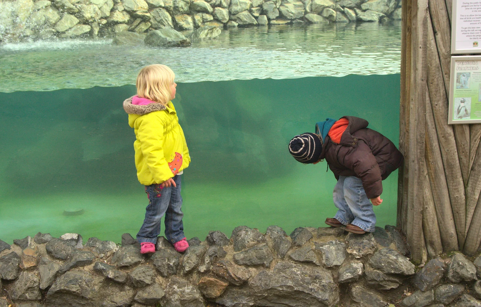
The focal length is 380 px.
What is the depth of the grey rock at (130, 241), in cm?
310.5
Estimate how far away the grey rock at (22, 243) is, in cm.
308.4
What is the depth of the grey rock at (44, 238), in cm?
306.1
